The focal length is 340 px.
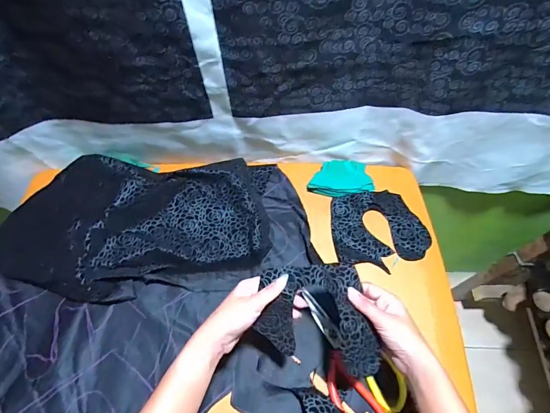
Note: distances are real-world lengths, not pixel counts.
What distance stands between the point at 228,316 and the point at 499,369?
46.93 inches

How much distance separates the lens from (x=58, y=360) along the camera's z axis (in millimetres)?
480

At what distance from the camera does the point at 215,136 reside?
1.938 feet

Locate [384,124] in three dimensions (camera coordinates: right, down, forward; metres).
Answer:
(0.188, -0.141, 0.586)

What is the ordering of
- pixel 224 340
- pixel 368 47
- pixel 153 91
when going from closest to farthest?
pixel 224 340, pixel 368 47, pixel 153 91

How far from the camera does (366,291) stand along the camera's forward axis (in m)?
0.437

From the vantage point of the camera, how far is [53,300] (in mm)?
532

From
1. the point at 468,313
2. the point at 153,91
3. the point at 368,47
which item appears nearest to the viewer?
the point at 368,47

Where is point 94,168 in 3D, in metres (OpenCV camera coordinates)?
(-0.310, -0.066, 0.586)

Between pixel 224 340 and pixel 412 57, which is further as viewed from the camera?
pixel 412 57

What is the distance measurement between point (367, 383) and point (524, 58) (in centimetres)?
48.7

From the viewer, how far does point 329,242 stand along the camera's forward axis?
591 mm

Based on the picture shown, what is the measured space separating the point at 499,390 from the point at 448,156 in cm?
97.3

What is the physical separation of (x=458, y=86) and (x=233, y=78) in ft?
1.058

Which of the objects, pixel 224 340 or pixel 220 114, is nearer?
pixel 224 340

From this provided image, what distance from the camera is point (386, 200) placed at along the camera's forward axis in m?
0.630

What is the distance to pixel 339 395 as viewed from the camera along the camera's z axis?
48.2 cm

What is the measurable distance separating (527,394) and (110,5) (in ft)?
4.692

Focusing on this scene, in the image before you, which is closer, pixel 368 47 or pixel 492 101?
pixel 368 47

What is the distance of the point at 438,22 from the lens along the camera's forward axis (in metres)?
0.414

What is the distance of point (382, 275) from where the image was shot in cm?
57.5

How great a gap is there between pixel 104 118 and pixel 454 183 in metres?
0.675

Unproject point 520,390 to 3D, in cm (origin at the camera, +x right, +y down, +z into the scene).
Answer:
(78.4, 58.5, 108.7)
